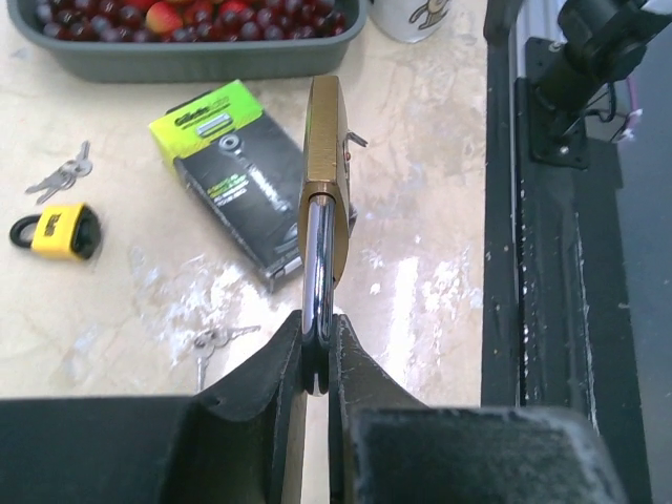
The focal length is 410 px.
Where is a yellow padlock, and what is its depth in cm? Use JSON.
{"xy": [66, 233], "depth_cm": 33.8}
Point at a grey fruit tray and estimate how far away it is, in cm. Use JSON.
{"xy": [99, 62], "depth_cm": 39.4}
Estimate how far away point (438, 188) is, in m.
0.443
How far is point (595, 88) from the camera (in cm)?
44.7
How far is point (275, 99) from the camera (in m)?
0.457
